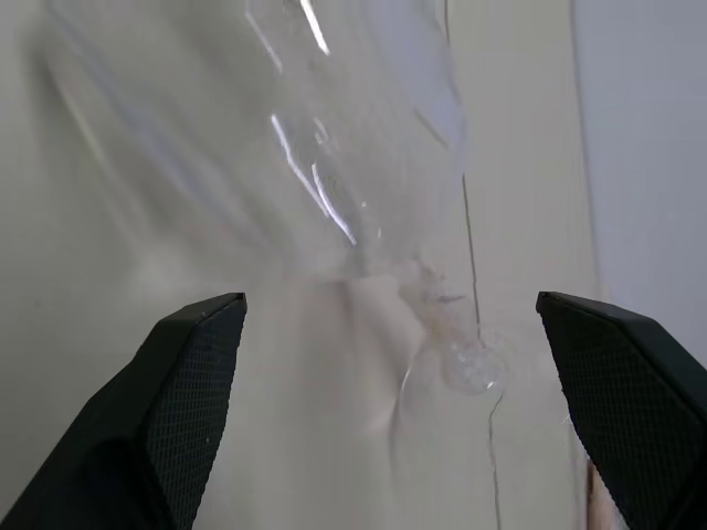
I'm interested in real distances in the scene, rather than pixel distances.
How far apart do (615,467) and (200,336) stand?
7.5 cm

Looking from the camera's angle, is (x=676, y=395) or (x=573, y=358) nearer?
(x=676, y=395)

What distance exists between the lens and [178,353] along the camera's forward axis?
6.7 cm

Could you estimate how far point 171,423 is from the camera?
0.207 feet

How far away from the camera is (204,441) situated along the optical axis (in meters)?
0.075

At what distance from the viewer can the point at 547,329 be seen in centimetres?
9.9

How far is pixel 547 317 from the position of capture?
0.099 meters

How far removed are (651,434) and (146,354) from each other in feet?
0.256

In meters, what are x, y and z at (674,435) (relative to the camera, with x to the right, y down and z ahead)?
(0.046, 0.024, 0.061)

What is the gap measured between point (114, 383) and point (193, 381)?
0.49 inches

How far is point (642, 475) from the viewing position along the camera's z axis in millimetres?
68

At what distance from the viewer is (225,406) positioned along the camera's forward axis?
0.088 m

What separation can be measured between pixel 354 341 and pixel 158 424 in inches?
5.11

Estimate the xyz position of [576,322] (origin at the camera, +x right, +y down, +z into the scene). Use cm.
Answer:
(4.5, 1.1, 8.5)

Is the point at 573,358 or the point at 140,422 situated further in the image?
the point at 573,358

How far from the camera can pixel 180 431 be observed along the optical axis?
66 millimetres

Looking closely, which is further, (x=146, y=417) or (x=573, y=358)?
(x=573, y=358)

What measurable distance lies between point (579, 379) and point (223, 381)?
0.070 meters

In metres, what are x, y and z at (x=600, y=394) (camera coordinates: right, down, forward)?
(0.045, 0.023, 0.078)

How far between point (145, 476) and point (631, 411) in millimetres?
74

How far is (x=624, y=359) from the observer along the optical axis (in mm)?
70
